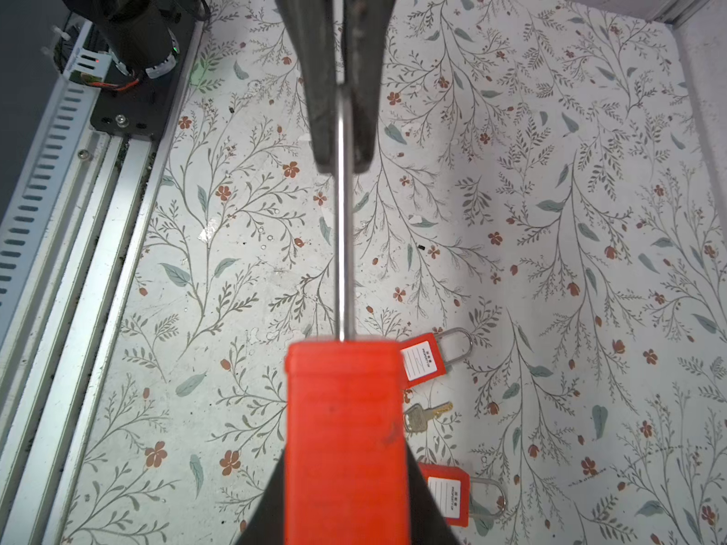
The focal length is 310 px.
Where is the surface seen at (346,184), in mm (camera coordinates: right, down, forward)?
(-4, -20, 74)

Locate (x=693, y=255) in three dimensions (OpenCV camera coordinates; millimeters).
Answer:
(421, -22, 414)

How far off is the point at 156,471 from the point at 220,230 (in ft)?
0.689

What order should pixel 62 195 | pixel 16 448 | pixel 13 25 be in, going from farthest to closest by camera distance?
pixel 13 25
pixel 62 195
pixel 16 448

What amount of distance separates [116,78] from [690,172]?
744mm

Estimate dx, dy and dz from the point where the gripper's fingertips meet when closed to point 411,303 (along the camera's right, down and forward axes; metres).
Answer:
(0.056, -0.017, 0.237)

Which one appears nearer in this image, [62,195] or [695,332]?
[62,195]

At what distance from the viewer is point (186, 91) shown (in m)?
0.341

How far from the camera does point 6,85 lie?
30.4cm

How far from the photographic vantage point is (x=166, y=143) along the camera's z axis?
0.322 meters

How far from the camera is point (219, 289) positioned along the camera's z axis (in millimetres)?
300

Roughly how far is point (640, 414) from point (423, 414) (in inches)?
9.61

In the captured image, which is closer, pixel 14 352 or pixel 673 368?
pixel 14 352

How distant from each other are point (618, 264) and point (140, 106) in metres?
0.580

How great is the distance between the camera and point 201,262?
302 millimetres

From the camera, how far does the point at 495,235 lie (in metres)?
0.369

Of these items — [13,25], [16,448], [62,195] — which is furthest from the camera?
[13,25]

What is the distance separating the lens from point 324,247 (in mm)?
328

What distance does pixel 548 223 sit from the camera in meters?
0.386

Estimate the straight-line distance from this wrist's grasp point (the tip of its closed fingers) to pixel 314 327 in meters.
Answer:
0.217

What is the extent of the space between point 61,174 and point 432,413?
0.437 meters

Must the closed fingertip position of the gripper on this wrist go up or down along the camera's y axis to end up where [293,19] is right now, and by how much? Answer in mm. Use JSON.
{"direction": "up", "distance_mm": 102}

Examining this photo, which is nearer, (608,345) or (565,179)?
(608,345)

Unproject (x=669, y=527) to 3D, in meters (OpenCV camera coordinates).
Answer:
(0.303, 0.237, 0.329)

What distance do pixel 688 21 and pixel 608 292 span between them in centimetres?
52.0

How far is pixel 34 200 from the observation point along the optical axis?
284 millimetres

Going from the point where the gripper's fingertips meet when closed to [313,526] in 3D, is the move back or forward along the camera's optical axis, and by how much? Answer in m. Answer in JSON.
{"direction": "back", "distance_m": 0.041}
